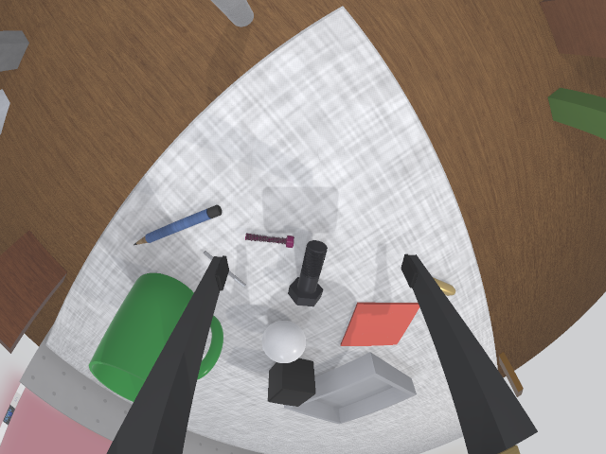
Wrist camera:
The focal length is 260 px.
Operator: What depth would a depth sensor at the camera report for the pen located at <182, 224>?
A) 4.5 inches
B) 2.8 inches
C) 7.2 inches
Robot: C
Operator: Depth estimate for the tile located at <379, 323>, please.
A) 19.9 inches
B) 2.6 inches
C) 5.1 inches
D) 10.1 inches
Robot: D
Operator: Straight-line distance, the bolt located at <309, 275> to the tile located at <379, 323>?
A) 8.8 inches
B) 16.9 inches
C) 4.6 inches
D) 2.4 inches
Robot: C
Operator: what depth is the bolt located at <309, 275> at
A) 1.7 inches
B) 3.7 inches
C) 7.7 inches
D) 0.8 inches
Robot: C
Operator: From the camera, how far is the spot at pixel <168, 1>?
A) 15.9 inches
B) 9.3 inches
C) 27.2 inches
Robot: C
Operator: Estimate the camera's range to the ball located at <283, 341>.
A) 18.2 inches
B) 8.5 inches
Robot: B
